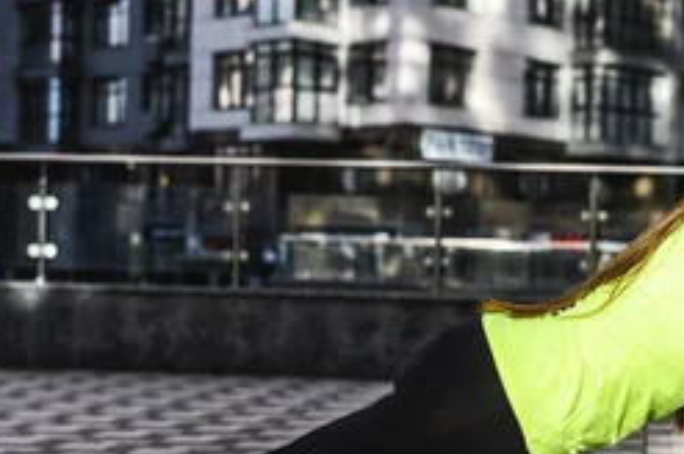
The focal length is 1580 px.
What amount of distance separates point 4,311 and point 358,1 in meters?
30.4

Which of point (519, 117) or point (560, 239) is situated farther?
point (519, 117)

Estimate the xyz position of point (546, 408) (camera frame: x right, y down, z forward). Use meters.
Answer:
(0.39, 0.34, 2.95)

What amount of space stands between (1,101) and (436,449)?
2101 inches

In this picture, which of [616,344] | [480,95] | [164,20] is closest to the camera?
[616,344]

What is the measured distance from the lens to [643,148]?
4724cm

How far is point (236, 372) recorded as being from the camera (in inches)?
523

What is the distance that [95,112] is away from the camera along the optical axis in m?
53.7

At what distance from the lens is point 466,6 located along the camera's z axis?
4285 cm

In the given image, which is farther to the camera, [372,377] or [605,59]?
[605,59]

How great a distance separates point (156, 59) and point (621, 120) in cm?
1508

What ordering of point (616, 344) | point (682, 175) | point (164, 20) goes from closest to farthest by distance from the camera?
point (616, 344) < point (682, 175) < point (164, 20)

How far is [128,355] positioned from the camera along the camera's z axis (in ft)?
44.0

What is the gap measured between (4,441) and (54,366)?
512 centimetres

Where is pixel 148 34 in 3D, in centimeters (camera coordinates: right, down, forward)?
(-624, -622, 5195)

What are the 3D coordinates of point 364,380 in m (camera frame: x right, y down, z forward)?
(0.18, 1.26, 12.98)

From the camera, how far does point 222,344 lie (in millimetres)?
13329

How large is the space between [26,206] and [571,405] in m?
11.5

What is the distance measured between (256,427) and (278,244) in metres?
4.87

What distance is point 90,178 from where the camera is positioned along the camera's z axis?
13.9 metres

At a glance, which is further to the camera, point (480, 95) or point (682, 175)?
point (480, 95)

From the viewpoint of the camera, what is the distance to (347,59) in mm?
43205

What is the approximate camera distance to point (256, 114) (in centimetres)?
4369
